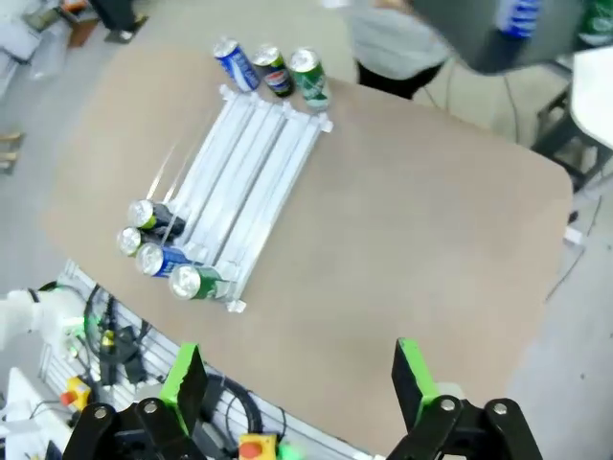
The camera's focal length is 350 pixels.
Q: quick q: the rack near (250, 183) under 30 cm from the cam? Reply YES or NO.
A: NO.
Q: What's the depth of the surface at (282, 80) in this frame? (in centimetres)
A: 58.8 cm.
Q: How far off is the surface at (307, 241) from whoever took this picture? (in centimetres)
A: 59.4 cm.
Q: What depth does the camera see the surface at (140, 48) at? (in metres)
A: 0.791 m.
